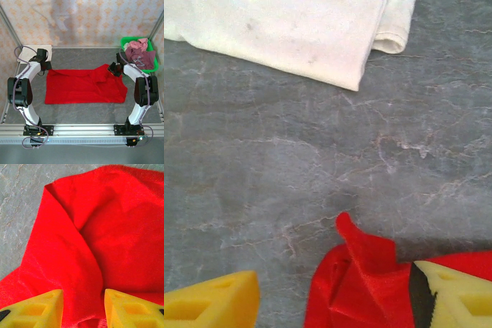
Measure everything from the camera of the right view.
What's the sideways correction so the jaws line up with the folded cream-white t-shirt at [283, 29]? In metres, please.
Left by 0.035 meters.
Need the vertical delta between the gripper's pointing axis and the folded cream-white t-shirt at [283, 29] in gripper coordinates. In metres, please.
Up by 0.077 meters.
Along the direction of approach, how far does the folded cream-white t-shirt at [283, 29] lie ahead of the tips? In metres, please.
Approximately 0.147 meters.
